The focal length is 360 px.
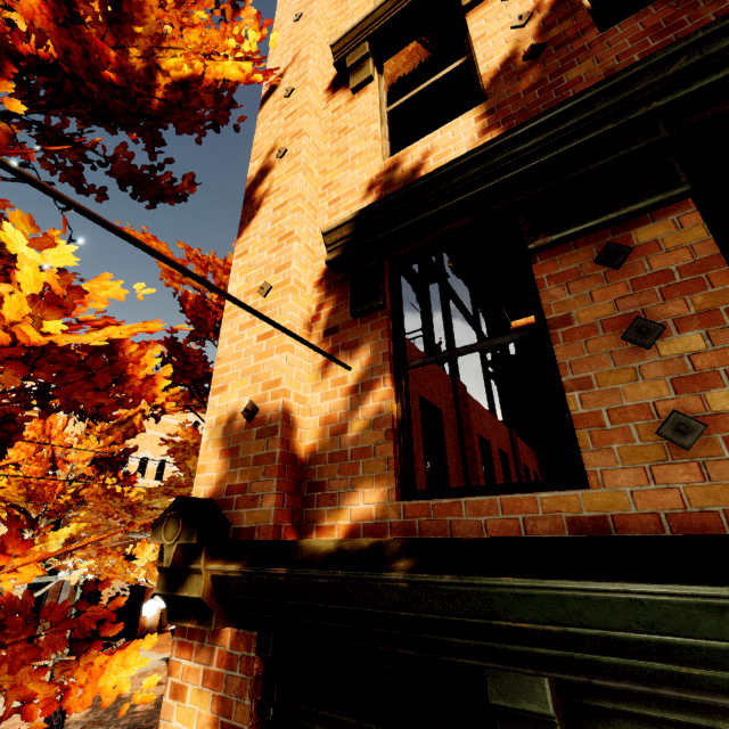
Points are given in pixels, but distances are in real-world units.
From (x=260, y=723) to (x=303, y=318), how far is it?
105 inches

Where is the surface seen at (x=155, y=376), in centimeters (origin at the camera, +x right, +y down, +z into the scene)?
(-156, 9, 272)

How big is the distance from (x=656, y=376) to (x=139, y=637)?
2246cm

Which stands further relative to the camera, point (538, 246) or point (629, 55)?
point (629, 55)

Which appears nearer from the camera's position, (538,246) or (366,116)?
(538,246)

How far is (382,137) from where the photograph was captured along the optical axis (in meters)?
3.70

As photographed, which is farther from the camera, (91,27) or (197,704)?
(91,27)

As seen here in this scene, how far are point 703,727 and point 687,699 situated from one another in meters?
0.20

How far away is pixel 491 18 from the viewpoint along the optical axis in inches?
130

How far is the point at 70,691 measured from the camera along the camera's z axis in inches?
69.3

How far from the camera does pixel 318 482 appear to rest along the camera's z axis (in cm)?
254

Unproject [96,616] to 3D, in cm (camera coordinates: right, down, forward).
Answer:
(-133, 126, 181)

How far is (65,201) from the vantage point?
1.09 m

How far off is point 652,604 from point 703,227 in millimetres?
1755

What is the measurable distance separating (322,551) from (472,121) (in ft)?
11.0

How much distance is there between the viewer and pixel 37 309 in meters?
1.39

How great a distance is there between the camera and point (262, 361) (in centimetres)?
296

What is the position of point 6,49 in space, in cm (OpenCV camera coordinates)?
(-236, -208, 240)

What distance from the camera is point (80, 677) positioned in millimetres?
1782

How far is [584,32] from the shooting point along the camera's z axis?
8.71 ft

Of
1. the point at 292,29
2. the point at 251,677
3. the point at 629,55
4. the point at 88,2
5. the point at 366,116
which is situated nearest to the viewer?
the point at 251,677

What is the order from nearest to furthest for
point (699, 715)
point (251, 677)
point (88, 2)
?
point (699, 715) < point (251, 677) < point (88, 2)

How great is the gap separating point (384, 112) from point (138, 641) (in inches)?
189
